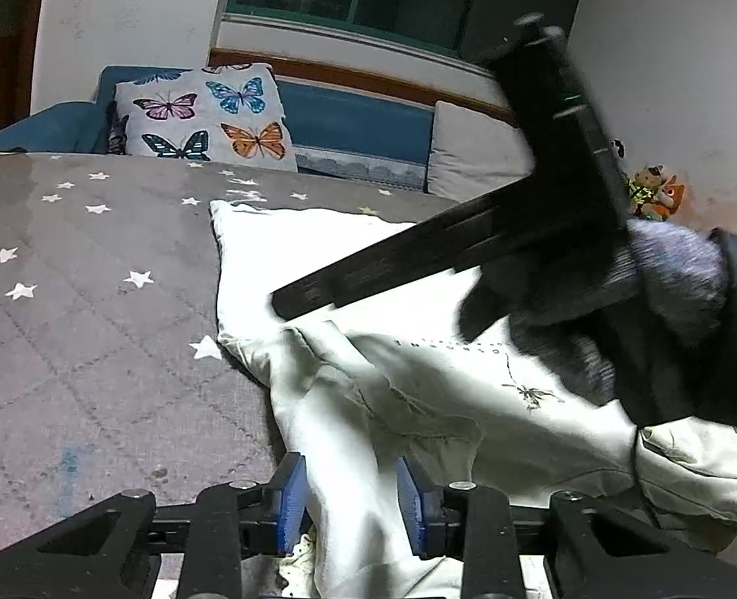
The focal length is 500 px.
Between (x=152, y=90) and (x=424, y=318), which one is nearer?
(x=424, y=318)

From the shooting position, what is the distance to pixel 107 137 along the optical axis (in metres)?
1.64

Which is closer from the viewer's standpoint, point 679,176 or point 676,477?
point 676,477

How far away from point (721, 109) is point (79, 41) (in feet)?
9.29

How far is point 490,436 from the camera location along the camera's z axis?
262 mm

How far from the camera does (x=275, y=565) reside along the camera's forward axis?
0.17 metres

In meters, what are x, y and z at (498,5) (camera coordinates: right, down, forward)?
(0.823, -1.875, 2.640)

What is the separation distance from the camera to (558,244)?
19.4 cm

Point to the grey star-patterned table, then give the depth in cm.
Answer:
(50,311), 27.8 cm

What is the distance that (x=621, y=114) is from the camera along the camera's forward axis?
93.03 inches

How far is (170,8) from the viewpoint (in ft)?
5.55

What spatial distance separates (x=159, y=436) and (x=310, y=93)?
191.8 centimetres

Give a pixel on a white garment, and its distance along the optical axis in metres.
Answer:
[481,410], 0.282 metres

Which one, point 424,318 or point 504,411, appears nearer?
point 504,411

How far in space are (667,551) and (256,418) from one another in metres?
0.21

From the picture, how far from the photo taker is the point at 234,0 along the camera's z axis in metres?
2.32

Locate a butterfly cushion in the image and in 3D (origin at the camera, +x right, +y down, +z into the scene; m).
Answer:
(202, 112), at (-0.573, -0.669, 1.578)

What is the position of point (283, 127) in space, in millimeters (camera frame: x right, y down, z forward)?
(-312, -645, 1741)

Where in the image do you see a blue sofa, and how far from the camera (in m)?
(348, 124), 1.986 m

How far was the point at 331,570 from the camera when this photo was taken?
157mm

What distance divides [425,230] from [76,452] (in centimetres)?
18.4
